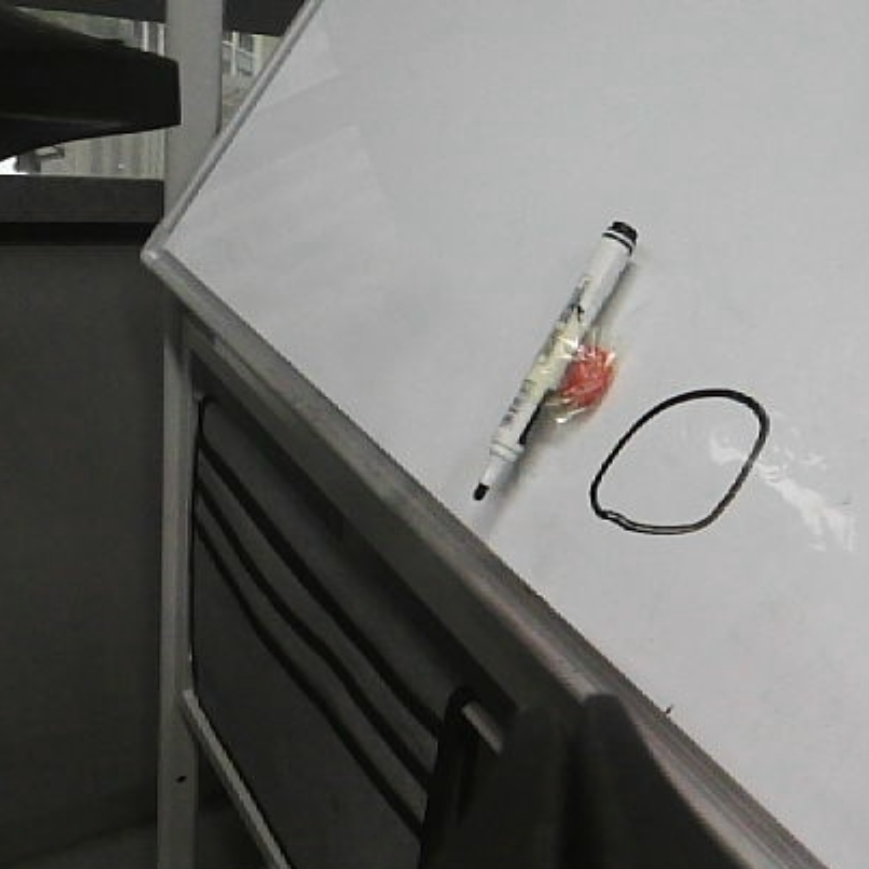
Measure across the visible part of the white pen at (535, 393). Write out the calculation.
Physical span ≈ 13.8 cm
Opposite edges: (478, 498), (629, 224)
Span in pixels = sqrt((629 - 478)^2 + (498 - 224)^2) = 313 px
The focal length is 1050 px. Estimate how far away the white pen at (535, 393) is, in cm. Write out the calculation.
Depth = focal length * physical span / span in pixels = 1050 * 13.8 / 313 = 46.3 cm
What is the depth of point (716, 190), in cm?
46.3
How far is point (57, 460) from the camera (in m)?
1.03
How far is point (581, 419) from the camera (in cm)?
46.7
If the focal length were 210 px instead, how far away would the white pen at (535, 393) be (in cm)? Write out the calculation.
Depth = focal length * physical span / span in pixels = 210 * 13.8 / 313 = 9.3 cm
